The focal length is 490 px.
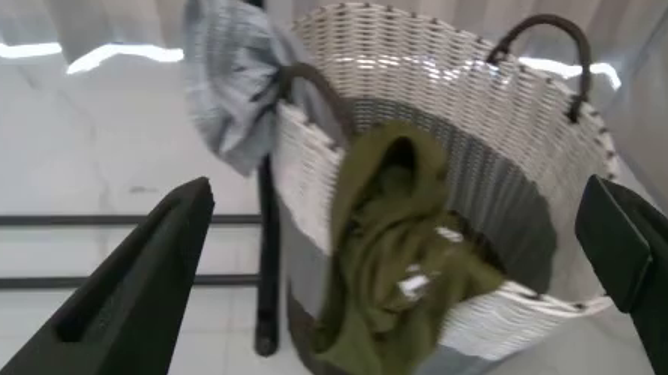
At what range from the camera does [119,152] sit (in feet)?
3.625

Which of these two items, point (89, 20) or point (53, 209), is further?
point (89, 20)

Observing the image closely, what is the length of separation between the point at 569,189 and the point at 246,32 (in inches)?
15.87

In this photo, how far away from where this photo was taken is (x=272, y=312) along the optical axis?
812 millimetres

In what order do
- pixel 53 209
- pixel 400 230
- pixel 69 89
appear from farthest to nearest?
1. pixel 69 89
2. pixel 53 209
3. pixel 400 230

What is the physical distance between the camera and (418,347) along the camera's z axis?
1.334 feet

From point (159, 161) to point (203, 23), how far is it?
714 millimetres

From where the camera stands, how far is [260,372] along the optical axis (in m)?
0.760

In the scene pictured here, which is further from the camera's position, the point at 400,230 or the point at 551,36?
the point at 551,36

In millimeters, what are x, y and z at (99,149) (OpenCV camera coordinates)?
(-520, -85, 1109)

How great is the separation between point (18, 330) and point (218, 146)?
0.562 meters

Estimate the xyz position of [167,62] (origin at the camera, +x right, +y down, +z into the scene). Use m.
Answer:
(-0.460, -0.347, 1.381)

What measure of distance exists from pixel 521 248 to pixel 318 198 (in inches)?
13.72

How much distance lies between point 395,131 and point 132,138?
93.4 cm

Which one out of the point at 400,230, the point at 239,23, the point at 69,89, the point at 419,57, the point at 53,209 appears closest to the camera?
the point at 400,230

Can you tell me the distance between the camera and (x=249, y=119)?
44.2 centimetres

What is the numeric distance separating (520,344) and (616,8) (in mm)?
1271

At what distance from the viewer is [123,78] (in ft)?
4.305

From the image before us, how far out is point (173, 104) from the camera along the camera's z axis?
1245 mm

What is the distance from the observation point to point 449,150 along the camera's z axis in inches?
29.63

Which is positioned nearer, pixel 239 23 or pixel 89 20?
pixel 239 23

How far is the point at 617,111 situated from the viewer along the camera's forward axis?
1.234 meters

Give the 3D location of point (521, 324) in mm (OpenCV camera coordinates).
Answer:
(158, 115, 394)
